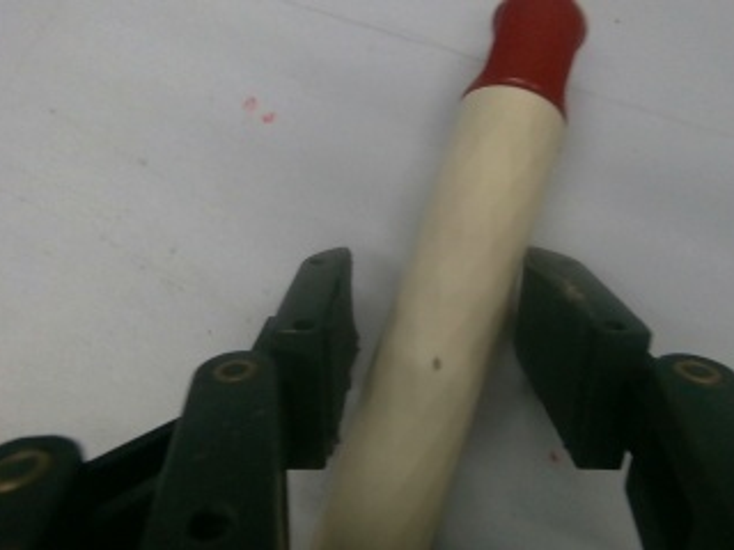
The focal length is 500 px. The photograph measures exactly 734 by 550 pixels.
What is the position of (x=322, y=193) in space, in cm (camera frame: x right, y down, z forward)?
(-1.1, -2.0, 12.1)

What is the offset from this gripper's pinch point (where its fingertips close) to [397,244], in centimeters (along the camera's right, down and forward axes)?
(-0.8, -1.4, 0.6)

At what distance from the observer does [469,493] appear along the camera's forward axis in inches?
4.05

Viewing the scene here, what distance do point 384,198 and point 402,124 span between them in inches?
0.81

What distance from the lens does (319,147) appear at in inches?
4.90

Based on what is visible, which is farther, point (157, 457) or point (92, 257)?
point (92, 257)

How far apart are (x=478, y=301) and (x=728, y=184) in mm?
82

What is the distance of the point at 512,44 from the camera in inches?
3.76

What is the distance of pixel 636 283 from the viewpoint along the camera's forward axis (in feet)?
0.369

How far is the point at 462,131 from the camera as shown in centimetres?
9.5

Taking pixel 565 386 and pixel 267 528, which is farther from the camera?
pixel 565 386

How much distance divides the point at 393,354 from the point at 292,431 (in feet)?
0.073

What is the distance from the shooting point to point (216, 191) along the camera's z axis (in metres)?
0.123

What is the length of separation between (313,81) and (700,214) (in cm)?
10.2

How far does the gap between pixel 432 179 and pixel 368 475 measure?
70 millimetres

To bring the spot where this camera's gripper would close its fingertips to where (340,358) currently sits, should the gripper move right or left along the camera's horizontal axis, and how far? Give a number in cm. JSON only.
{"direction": "left", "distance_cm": 2.0}

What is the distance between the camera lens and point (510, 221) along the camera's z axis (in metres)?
0.089

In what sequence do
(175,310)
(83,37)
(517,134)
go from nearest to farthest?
1. (517,134)
2. (175,310)
3. (83,37)

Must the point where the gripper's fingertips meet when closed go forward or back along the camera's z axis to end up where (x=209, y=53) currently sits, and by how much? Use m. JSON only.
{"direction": "forward", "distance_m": 0.021}

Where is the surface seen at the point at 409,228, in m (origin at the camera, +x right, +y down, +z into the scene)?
(0.010, -0.011, 0.118)

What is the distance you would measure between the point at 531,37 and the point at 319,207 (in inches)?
2.30

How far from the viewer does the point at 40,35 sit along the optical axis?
136 millimetres

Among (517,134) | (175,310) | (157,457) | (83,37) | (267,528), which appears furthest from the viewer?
(83,37)

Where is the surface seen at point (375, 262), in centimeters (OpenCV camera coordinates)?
(0.2, -0.3, 11.6)

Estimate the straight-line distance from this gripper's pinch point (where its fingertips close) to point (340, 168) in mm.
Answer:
41

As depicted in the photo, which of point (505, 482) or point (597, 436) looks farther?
point (505, 482)

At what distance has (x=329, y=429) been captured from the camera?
74mm
